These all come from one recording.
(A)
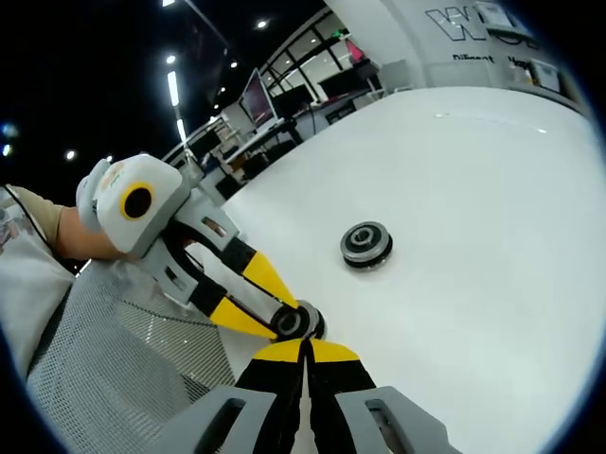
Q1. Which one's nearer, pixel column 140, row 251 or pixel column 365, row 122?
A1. Pixel column 140, row 251

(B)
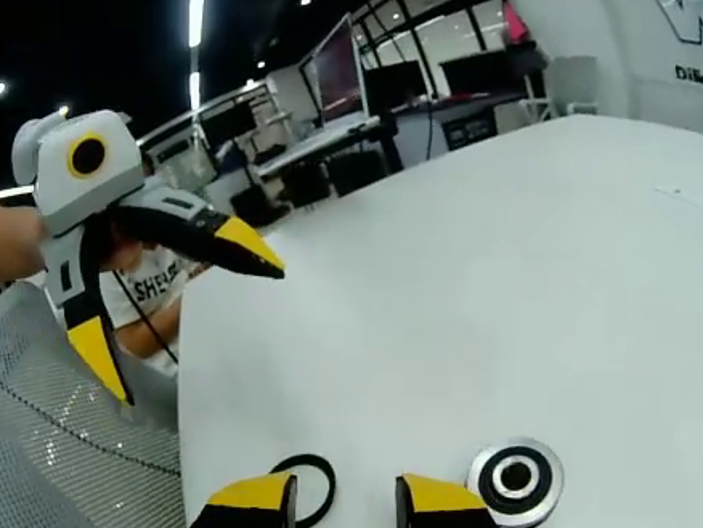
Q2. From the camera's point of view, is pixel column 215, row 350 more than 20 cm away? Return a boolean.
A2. True

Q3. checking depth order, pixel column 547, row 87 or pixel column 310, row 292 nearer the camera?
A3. Pixel column 310, row 292

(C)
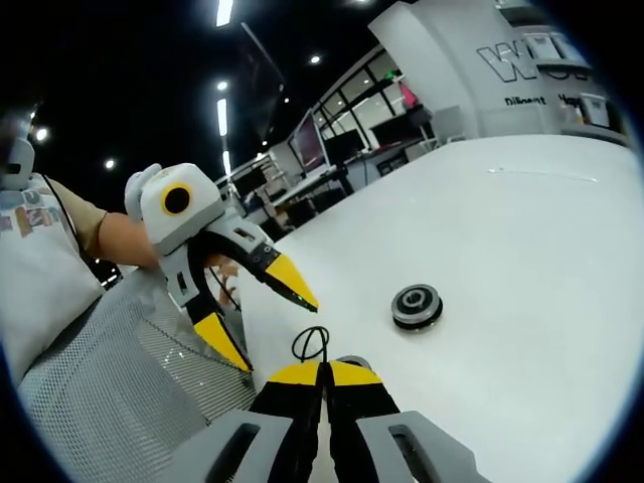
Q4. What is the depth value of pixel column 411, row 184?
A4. Roughly 50.7 cm

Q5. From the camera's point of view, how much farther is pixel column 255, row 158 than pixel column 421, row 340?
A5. Roughly 424.2 cm

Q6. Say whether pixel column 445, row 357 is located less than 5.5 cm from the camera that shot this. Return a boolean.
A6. False

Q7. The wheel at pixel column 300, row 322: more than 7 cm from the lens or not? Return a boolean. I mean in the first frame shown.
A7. True

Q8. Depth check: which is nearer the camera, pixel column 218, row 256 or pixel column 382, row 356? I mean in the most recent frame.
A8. Pixel column 382, row 356

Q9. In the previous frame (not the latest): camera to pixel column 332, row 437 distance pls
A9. Roughly 17.6 cm

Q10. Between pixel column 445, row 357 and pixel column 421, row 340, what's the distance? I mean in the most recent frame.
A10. Roughly 2.7 cm

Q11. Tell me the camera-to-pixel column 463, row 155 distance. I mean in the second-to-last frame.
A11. Roughly 65.1 cm

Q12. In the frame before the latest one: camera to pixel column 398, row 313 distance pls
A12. Roughly 26.1 cm

